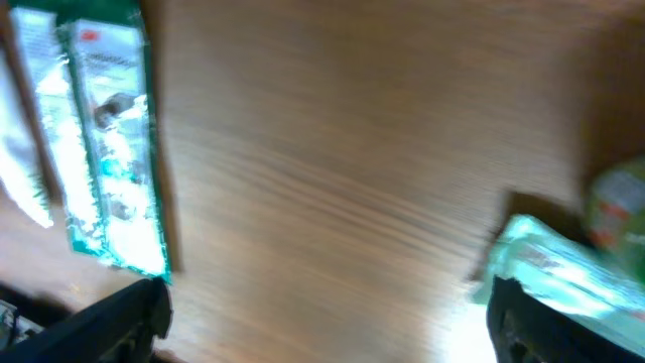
**Question:** Can you tell me how I should move the hand, sideways, vertically and forward or back, to get to the mint-green packet located at [99, 30]? (in inches)
**Answer:** 7.0 in left, 2.9 in up and 8.3 in forward, gripper frame.

**Question:** Forward distance along the gripper's axis, fingertips to the thin green packet located at [574, 280]? (in inches)
**Answer:** About 3.4 in, forward only.

**Question:** how far left-right is the thin green packet located at [574, 280] relative to the hand
(in inches)
**Answer:** Around 6.2 in right.

